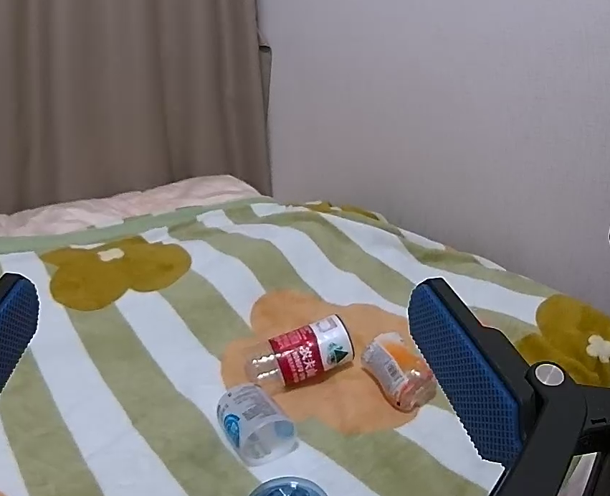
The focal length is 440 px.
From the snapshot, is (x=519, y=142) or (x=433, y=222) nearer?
(x=519, y=142)

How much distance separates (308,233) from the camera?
767 mm

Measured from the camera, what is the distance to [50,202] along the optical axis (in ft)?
3.170

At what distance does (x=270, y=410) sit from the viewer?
0.411 metres

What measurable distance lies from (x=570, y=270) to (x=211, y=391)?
62.5cm

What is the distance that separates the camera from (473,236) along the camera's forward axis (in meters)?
0.829

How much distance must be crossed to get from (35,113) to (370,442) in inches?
38.03

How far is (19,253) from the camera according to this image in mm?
667

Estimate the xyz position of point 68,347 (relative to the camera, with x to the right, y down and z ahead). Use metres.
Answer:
(-0.299, 0.143, 0.511)

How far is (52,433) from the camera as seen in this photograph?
1.281ft

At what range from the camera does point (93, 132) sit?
3.156ft

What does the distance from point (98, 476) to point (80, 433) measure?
0.211 ft

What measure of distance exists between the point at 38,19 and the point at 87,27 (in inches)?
4.95

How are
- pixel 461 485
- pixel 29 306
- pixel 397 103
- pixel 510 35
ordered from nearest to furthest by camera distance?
pixel 29 306
pixel 461 485
pixel 510 35
pixel 397 103

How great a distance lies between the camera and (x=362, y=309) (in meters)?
0.639

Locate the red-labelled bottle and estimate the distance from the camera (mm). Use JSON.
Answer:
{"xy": [306, 352], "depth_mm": 491}

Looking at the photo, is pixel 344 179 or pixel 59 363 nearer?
pixel 59 363

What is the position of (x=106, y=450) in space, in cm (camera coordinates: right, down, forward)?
(-18.8, 21.9, 38.9)
